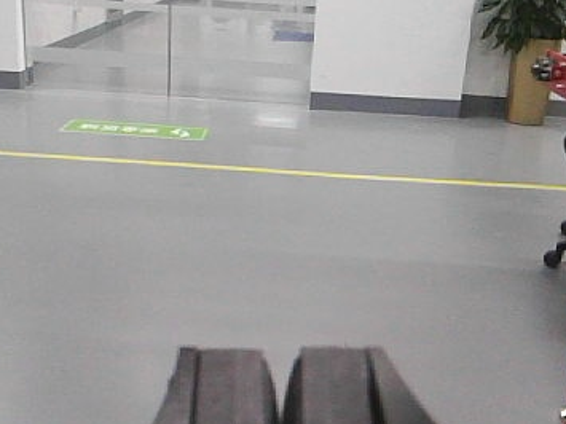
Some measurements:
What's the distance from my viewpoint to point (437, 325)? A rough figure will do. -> In camera coordinates, point (437, 325) has a depth of 215 centimeters.
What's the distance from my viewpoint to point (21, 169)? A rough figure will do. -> In camera coordinates, point (21, 169) has a depth of 328 centimeters.
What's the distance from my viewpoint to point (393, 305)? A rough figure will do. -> In camera coordinates, point (393, 305) has a depth of 226 centimeters.
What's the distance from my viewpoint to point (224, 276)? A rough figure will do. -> In camera coordinates, point (224, 276) has a depth of 237 centimeters.
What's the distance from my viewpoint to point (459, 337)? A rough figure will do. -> In camera coordinates, point (459, 337) has a depth of 210 centimeters.
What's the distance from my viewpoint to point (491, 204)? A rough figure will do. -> In camera coordinates, point (491, 204) has a depth of 317 centimeters.
